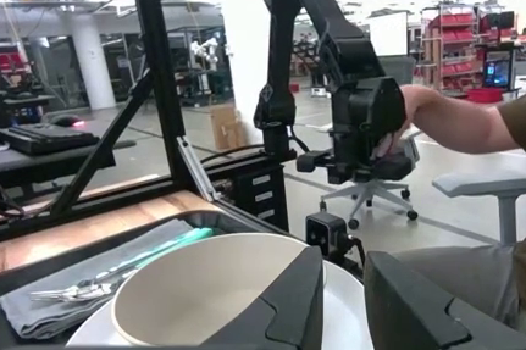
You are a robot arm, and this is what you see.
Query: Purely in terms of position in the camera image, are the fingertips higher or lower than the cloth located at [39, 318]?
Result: higher
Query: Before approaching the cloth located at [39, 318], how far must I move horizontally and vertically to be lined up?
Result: left: 27.6 cm and down: 19.2 cm
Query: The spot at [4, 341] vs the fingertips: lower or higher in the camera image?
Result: lower
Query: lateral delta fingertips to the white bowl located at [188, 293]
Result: left: 12.7 cm
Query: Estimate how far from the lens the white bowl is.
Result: 38.5 cm
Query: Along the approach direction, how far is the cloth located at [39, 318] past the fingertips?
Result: 22.4 cm
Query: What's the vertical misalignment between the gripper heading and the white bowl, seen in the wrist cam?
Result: down: 16.6 cm
